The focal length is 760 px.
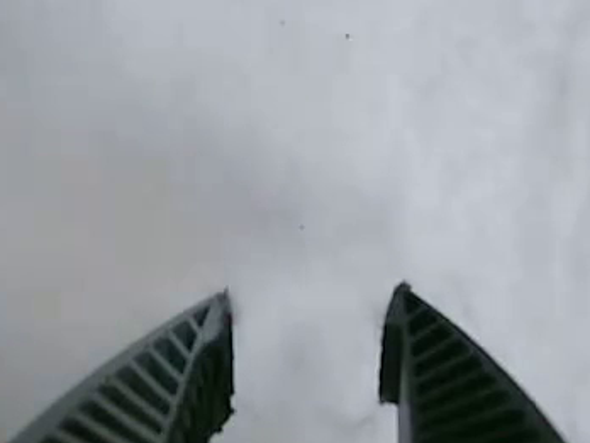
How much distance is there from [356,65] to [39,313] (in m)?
0.095

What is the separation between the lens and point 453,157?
152 millimetres

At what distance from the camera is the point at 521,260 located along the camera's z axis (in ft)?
0.500

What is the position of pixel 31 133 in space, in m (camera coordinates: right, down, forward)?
(-0.061, -0.020, 0.174)

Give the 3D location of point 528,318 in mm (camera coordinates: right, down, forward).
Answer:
(46, 19, 154)

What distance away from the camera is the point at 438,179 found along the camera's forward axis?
15.3cm

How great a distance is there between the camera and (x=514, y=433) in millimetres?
98

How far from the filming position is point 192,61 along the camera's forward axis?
0.529 feet

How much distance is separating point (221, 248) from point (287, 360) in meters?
0.029

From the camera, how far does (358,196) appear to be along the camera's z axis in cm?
15.8

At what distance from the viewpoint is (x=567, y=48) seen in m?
0.142

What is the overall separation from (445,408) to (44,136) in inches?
4.45

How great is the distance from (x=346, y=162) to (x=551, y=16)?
48 millimetres

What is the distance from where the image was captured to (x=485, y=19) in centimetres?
14.5

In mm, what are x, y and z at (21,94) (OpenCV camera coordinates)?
(-63, -29, 173)

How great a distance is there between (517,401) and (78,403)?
2.26 inches

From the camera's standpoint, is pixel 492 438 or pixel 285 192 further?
pixel 285 192

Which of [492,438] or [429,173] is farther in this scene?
[429,173]

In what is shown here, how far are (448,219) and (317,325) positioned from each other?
36 mm

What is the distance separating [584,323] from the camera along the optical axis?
5.97 inches

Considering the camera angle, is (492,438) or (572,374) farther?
(572,374)
